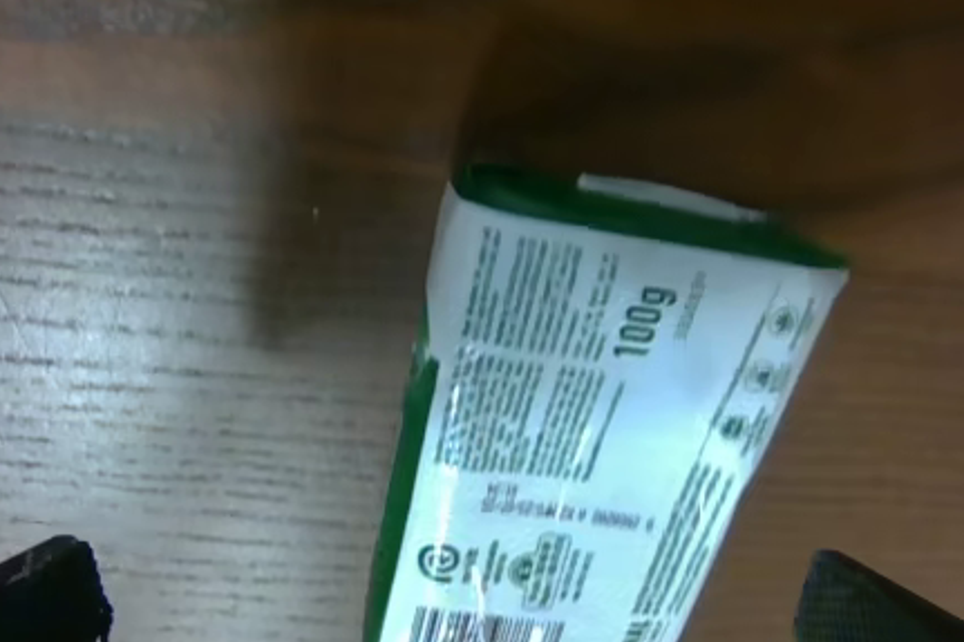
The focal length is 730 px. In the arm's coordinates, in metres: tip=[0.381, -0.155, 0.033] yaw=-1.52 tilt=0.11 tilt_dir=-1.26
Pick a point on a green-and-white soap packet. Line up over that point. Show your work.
Green-and-white soap packet: at (591, 459)
Spot straight below the gripper: (426, 522)
Gap right in the image ≈ 0.025 m
Gap up in the image ≈ 0.010 m
Image right, in the arm's axes = (cos(yaw), sin(yaw)) = (cos(-1.52), sin(-1.52)) = (0.051, -0.999)
Image up, in the arm's axes = (-sin(yaw), cos(yaw)) = (0.999, 0.051)
Move = gap right × image right + gap up × image up = 0.025 × (0.051, -0.999) + 0.010 × (0.999, 0.051) = (0.011, -0.024) m
Goal = tip + move = (0.381, -0.155) + (0.011, -0.024) = (0.392, -0.179) m
Length of the move = √(0.011² + (-0.024)²) = 0.026 m
Lined up before the move (within 0.02 m)? 0.026 ≥ 0.02, so no
